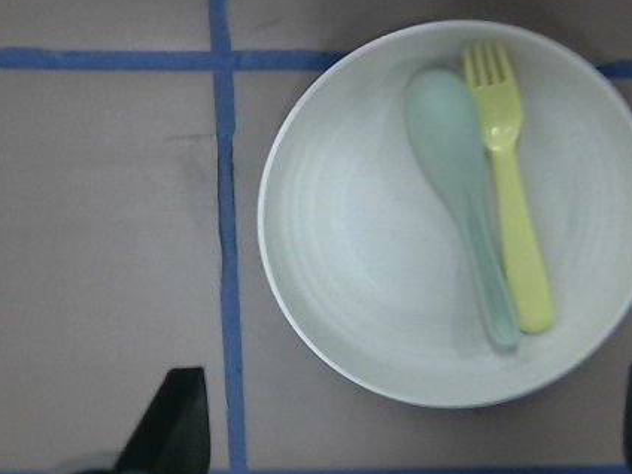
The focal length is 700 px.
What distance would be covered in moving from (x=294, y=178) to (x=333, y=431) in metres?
0.153

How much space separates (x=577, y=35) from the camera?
1.093 feet

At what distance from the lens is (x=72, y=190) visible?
36.1cm

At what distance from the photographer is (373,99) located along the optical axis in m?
0.344

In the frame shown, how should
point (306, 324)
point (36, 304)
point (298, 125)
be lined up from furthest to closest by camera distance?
point (36, 304) > point (306, 324) > point (298, 125)

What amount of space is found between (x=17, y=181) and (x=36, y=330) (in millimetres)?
82

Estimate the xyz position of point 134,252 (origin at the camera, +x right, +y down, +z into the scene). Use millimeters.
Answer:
(-94, 8, 371)

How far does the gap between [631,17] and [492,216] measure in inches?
4.72

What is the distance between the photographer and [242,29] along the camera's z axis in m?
0.335

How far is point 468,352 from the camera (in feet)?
1.257

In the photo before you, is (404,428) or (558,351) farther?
(404,428)

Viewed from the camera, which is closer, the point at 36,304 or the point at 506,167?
the point at 506,167

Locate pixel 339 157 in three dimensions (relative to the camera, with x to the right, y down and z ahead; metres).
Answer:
(0.012, -0.040, 0.353)

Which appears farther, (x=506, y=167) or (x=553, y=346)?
(x=553, y=346)

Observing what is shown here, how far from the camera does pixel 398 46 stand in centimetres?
32.1

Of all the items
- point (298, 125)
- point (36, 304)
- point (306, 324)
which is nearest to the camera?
point (298, 125)

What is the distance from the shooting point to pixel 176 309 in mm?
381

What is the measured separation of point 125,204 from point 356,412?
17.1cm

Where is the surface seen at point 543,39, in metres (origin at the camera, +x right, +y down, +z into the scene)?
(0.104, -0.090, 0.311)

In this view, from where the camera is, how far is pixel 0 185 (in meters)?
0.361

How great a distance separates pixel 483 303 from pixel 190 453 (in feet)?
0.872

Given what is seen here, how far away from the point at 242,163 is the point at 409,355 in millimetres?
139

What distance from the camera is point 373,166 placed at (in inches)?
14.00
